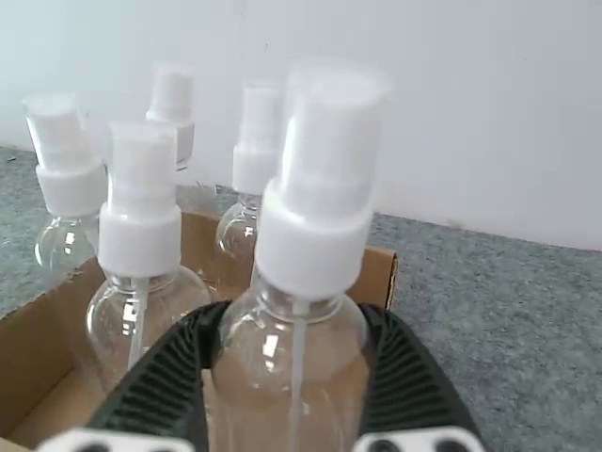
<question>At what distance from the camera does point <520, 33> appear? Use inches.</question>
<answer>Looks like 12 inches.</answer>
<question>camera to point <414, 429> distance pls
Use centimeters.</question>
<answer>Maybe 8 centimeters.</answer>
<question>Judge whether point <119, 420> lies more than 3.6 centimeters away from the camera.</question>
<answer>Yes</answer>
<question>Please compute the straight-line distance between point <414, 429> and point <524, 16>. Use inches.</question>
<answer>Roughly 13 inches.</answer>
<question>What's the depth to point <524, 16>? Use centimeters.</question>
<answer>That's 30 centimeters.</answer>
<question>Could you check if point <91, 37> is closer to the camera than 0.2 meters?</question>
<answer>No</answer>
